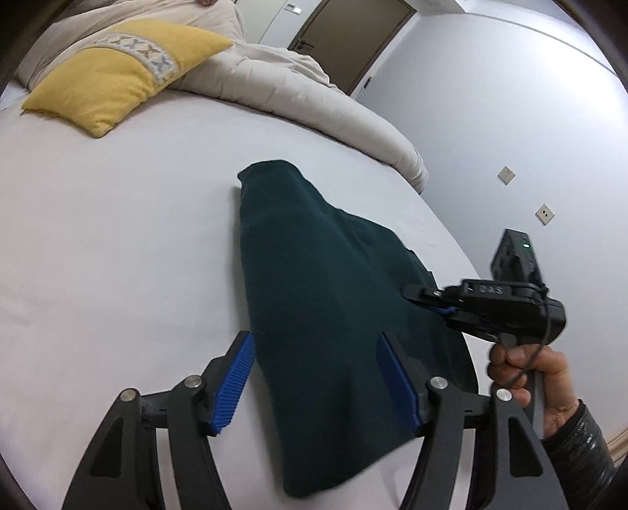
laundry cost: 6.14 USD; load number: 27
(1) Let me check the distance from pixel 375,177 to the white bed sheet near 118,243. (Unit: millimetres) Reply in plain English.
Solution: Best guess: 607 millimetres.
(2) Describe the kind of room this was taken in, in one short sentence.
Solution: It looks like a bedroom, with the camera held over a bed.
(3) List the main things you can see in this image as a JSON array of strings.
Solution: ["dark green cloth", "white sheet", "yellow cushion", "beige duvet", "black gripper with blue pads", "hand holding a black handheld device", "brown door", "white wall"]
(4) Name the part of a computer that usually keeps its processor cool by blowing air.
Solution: The cooling fan
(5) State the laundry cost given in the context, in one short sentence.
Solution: The laundry cost is 6.14 USD.
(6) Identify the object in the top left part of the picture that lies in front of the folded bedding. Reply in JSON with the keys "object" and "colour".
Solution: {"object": "cushion", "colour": "yellow"}
